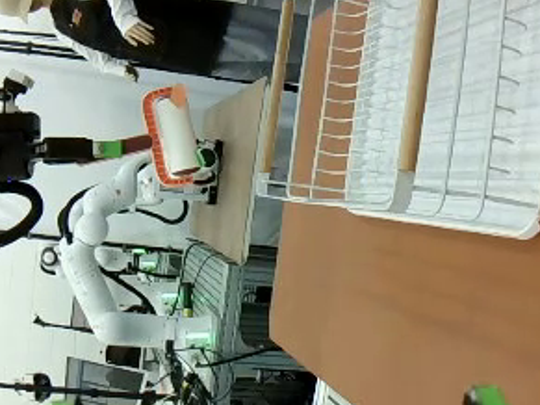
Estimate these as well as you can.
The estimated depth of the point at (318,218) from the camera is 1.06 meters.
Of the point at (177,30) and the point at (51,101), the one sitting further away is the point at (51,101).
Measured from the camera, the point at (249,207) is 2.09 meters away.
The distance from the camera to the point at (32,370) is 3.66 meters.
